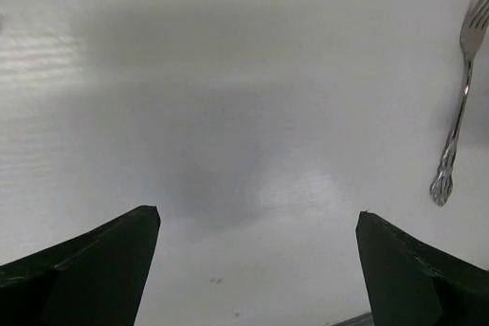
> am i left of the fork at x=481, y=13
True or false?
True
> After going 49cm forward, am I still short of the fork at x=481, y=13? True or false?
False
